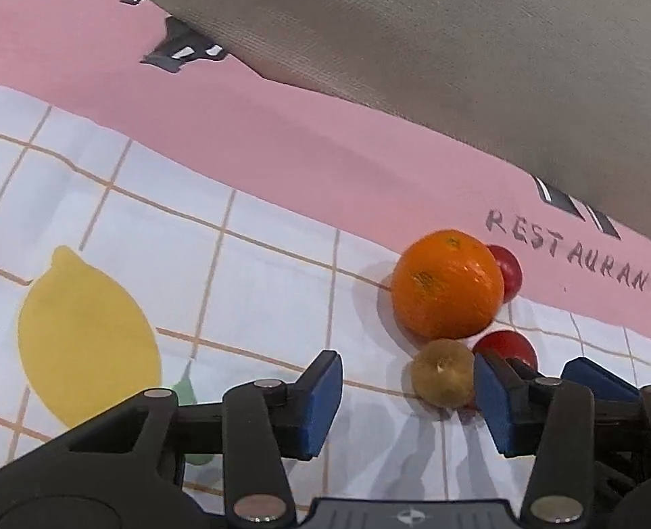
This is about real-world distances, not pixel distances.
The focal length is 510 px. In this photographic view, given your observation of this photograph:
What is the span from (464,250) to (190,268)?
0.104 metres

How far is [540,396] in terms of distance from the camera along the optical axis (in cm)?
10.1

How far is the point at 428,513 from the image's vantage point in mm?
61

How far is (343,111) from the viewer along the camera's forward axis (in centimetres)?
25.9

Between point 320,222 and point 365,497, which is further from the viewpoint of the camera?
point 320,222

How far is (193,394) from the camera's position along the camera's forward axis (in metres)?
0.154

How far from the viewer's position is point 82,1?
22.5 cm

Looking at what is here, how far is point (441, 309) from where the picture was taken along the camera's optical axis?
0.187 m

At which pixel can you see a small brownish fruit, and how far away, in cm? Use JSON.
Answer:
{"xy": [441, 371], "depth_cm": 17.7}

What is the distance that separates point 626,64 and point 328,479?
319 millimetres

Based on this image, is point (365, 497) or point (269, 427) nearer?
point (269, 427)

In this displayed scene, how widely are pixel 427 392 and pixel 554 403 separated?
92mm

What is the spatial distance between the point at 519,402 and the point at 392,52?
24.2 centimetres

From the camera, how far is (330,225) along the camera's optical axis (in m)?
0.220

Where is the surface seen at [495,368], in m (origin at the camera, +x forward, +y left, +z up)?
(0.123, -0.043, -0.027)

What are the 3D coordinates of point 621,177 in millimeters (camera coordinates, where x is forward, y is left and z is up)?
(335, -225, 66)

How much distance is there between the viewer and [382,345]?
196 mm

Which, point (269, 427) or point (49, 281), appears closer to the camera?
point (269, 427)
